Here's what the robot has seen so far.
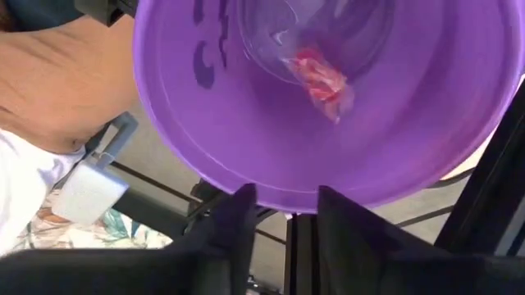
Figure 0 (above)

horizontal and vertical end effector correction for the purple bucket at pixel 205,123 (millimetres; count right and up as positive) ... [-46, 13]
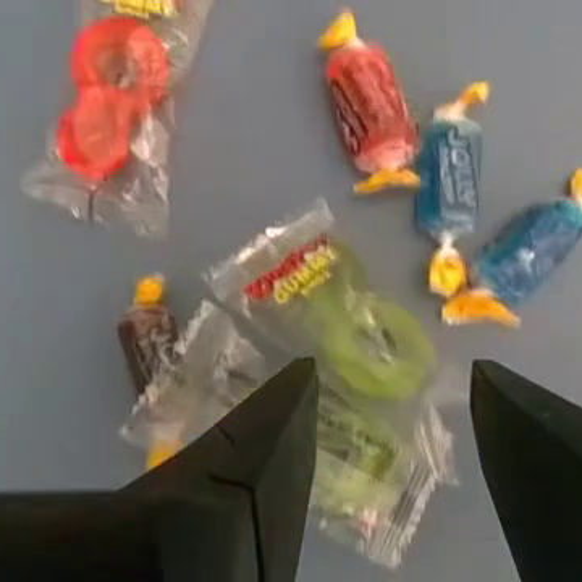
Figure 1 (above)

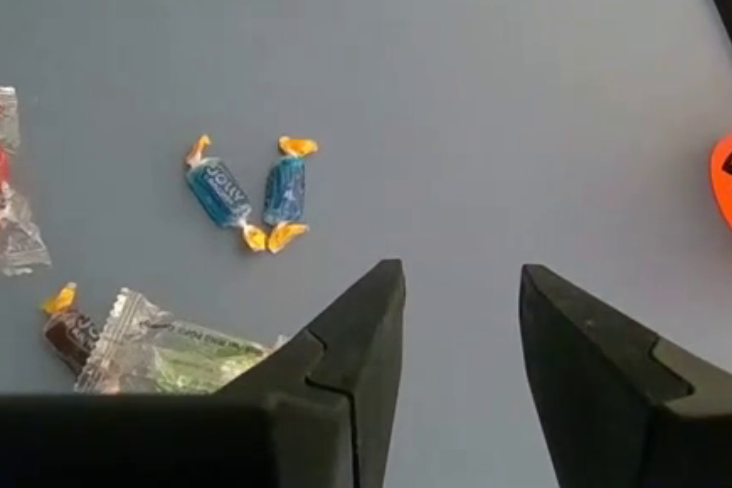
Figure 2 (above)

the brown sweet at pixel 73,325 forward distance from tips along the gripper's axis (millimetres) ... 70
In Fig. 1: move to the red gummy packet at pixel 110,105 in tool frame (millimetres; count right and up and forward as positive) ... [-75, 54, 54]
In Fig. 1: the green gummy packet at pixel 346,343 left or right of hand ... left
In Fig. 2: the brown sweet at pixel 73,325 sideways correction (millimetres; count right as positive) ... -136
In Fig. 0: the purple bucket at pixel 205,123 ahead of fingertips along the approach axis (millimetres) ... 61
